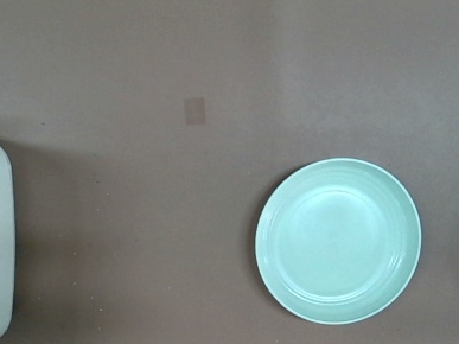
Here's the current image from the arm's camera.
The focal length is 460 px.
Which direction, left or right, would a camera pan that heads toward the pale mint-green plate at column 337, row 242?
right
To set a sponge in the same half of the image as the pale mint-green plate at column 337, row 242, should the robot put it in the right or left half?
right
